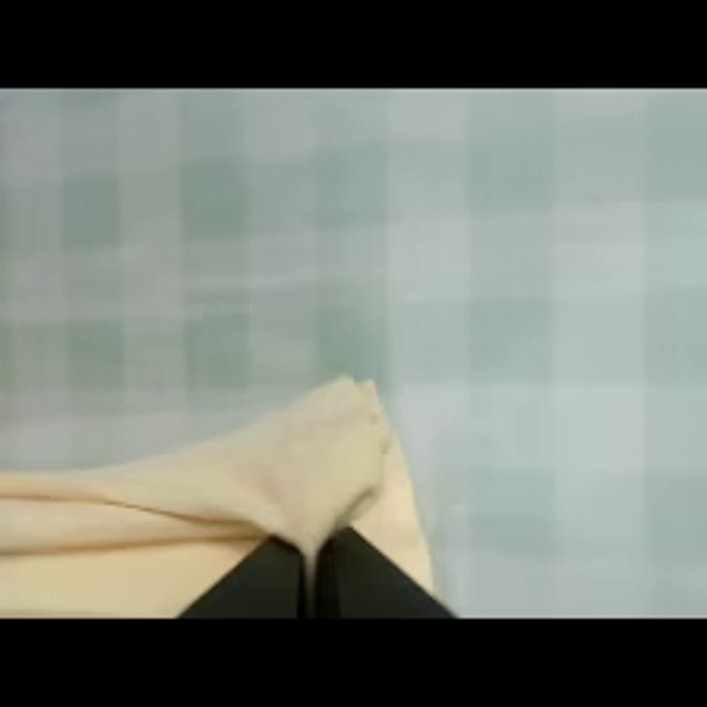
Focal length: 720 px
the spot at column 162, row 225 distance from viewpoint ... 331 mm
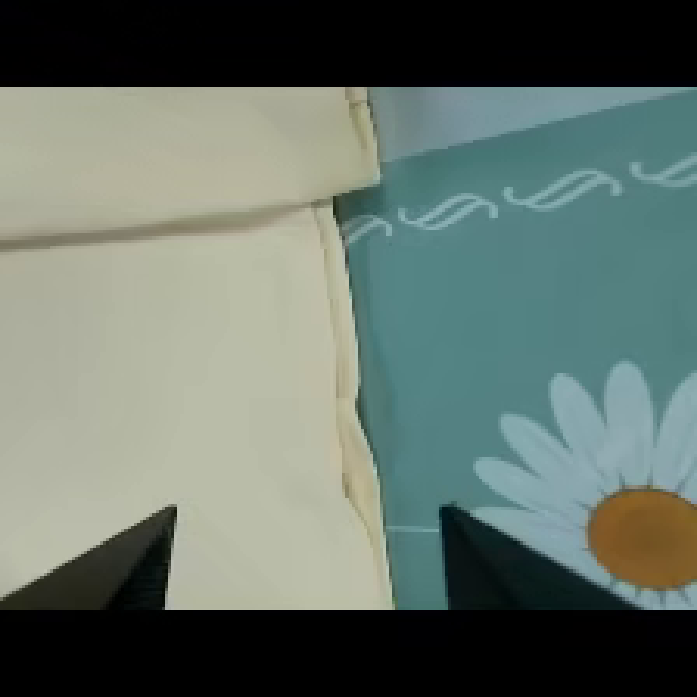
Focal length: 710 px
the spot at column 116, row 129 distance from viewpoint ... 272 mm
